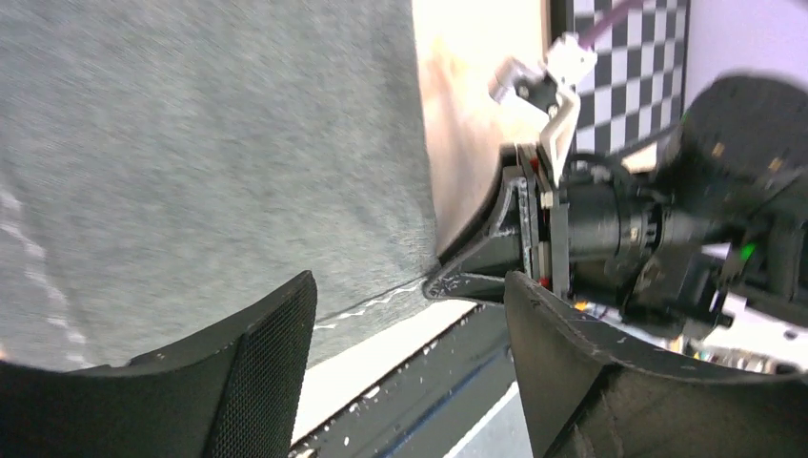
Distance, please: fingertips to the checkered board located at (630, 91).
44.2 centimetres
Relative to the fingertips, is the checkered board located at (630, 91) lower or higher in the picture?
higher
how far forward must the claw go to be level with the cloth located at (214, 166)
8.7 centimetres
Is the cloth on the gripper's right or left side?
left
